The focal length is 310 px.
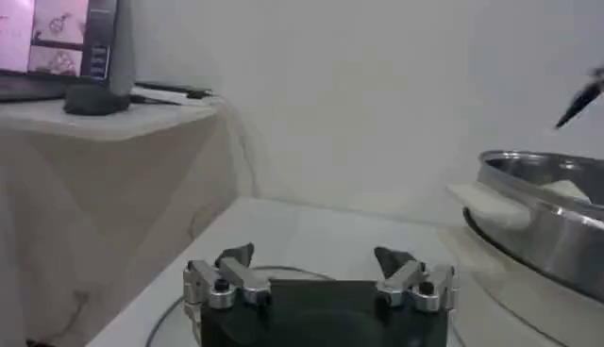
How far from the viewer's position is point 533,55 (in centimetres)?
57.4

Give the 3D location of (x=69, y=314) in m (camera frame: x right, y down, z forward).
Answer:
(-0.719, 0.421, 0.950)

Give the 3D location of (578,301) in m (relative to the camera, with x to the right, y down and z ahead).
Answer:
(0.224, 0.101, 0.252)

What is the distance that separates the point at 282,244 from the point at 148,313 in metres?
0.236

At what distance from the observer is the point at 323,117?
67.1 centimetres

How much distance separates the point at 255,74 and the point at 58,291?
0.896m

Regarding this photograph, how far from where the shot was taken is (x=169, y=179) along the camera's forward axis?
77.4 centimetres

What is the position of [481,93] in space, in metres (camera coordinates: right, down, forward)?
(0.349, -0.164, 0.605)

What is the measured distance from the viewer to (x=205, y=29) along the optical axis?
0.677 m

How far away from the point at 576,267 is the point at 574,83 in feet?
1.619

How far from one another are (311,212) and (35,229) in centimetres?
82.3

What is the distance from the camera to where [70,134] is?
0.401m

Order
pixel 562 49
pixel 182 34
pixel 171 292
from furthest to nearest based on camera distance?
pixel 182 34 → pixel 562 49 → pixel 171 292

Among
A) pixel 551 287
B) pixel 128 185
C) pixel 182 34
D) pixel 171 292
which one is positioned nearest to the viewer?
pixel 551 287

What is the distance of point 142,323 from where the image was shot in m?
0.358

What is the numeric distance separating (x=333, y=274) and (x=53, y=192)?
2.724 ft

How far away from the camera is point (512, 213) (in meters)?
0.279

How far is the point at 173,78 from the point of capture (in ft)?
2.343

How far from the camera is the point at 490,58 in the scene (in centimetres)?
58.9

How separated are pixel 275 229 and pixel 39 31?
0.706m

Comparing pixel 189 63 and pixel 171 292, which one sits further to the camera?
pixel 189 63

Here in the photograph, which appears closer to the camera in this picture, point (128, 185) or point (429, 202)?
point (429, 202)

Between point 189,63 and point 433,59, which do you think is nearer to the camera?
point 433,59
